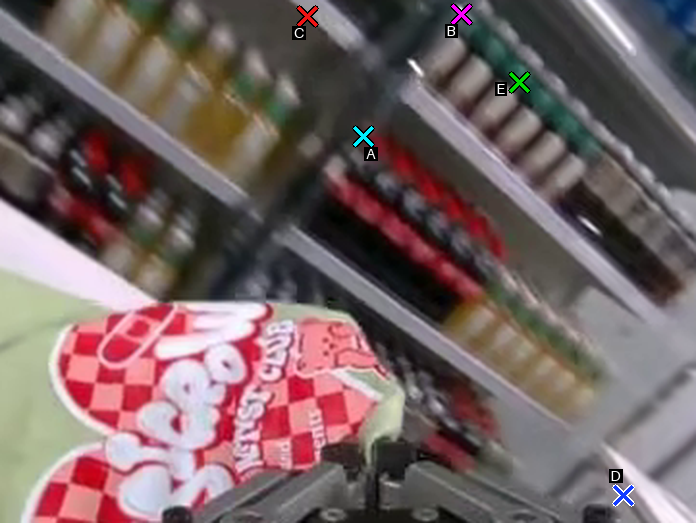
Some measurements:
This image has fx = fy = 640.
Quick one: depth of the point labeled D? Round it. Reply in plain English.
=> It's roughly 1.3 metres from the lens.
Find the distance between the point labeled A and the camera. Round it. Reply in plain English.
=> Its depth is about 1.1 metres.
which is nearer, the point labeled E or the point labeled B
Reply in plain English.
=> The point labeled B is closest.
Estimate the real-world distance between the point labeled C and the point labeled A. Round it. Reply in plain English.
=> Best guess: 0.4 metres.
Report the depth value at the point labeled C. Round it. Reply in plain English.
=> 1.4 metres from the camera.
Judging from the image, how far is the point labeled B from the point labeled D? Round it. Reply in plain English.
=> approx 1.0 metres
